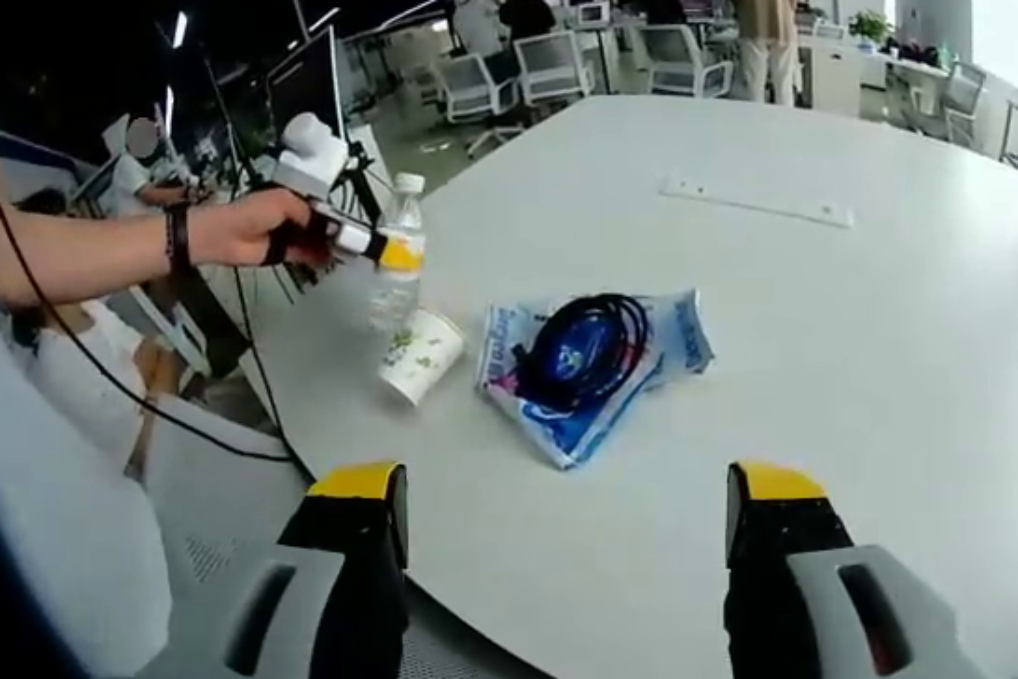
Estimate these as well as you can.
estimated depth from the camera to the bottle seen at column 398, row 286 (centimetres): 37.5
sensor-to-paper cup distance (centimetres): 34.5
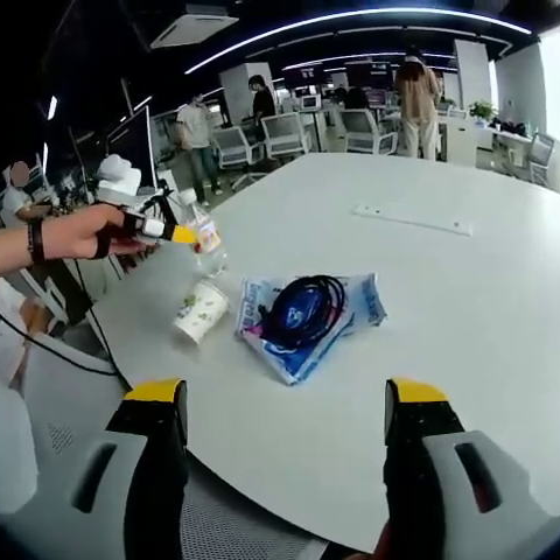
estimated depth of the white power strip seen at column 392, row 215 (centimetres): 52.3
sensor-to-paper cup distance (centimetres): 34.3
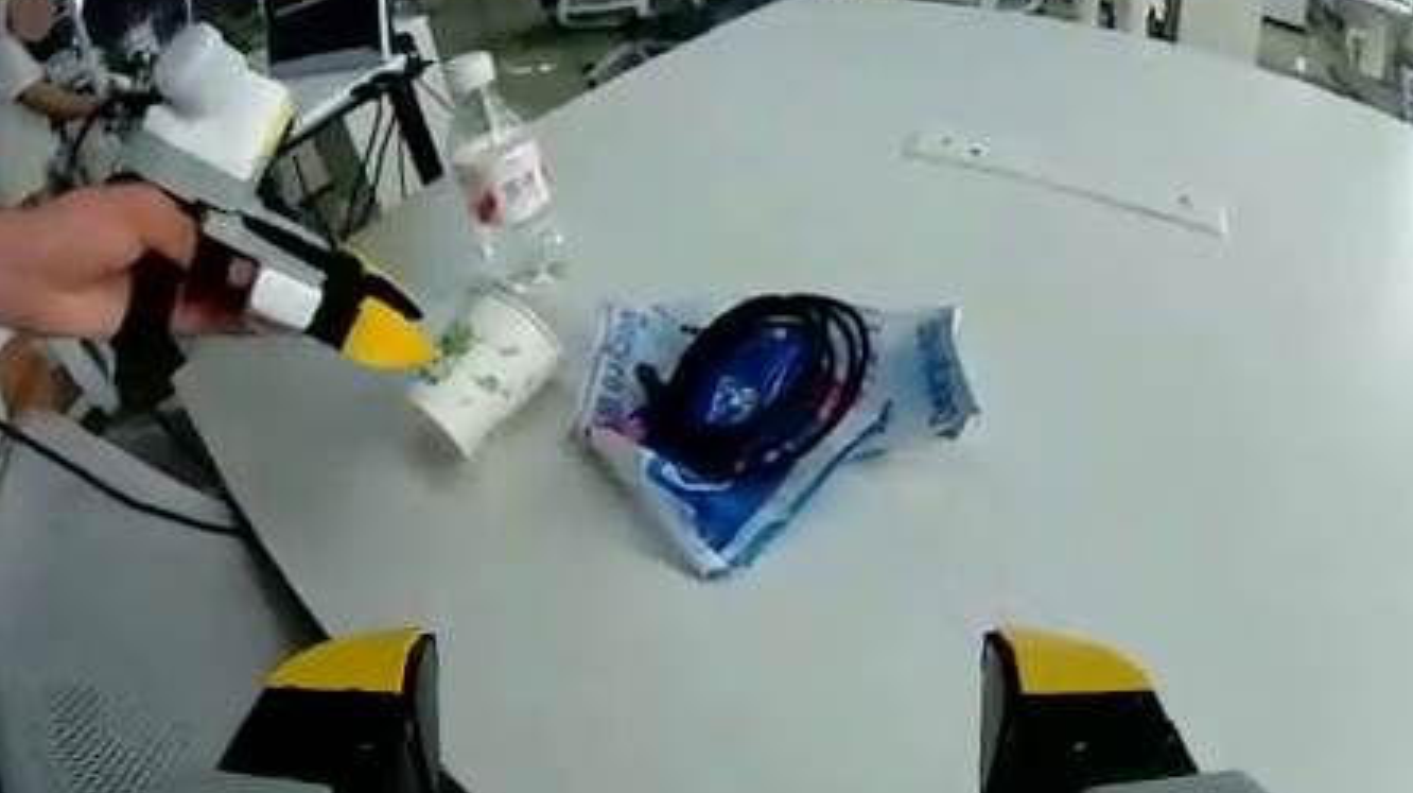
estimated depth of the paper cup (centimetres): 35.5
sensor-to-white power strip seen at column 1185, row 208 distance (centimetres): 44.0
